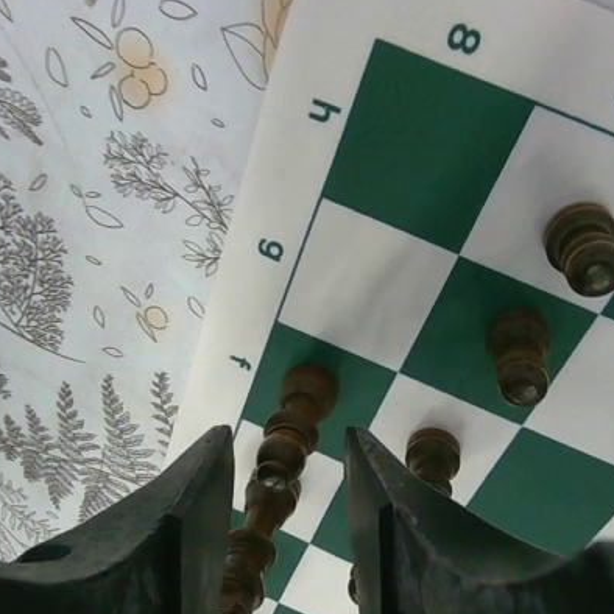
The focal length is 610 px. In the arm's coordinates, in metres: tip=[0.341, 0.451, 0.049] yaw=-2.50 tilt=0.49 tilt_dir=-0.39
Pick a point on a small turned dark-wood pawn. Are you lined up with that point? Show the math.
Small turned dark-wood pawn: pixel (585, 253)
Going straight down, the gripper lands at: (284, 441)
Offset right in the image ≈ 0.061 m
Offset up in the image ≈ 0.050 m
Image right, in the arm's axes = (cos(yaw), sin(yaw)) = (cos(-2.50), sin(-2.50)) = (-0.801, -0.598)
Image up, in the arm's axes = (-sin(yaw), cos(yaw)) = (0.598, -0.801)
Move = offset right × image right + offset up × image up = 0.061 × (-0.801, -0.598) + 0.050 × (0.598, -0.801) = (-0.019, -0.077) m
New position = tip + move = (0.341, 0.451) + (-0.019, -0.077) = (0.322, 0.374) m
Length of the move = √((-0.019)² + (-0.077)²) = 0.079 m
Lined up (within 0.02 m)? 0.079 ≥ 0.02, so no
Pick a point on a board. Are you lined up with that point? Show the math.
Board: pixel (435, 117)
Going straight down, the gripper lands at: (284, 441)
Offset right in the image ≈ 0.028 m
Offset up in the image ≈ 0.073 m
Image right, in the arm's axes = (cos(yaw), sin(yaw)) = (cos(-2.50), sin(-2.50)) = (-0.801, -0.598)
Image up, in the arm's axes = (-sin(yaw), cos(yaw)) = (0.598, -0.801)
Move = offset right × image right + offset up × image up = 0.028 × (-0.801, -0.598) + 0.073 × (0.598, -0.801) = (0.021, -0.075) m
New position = tip + move = (0.341, 0.451) + (0.021, -0.075) = (0.362, 0.376) m
Length of the move = √(0.021² + (-0.075)²) = 0.078 m
Lined up (within 0.02 m)? 0.078 ≥ 0.02, so no
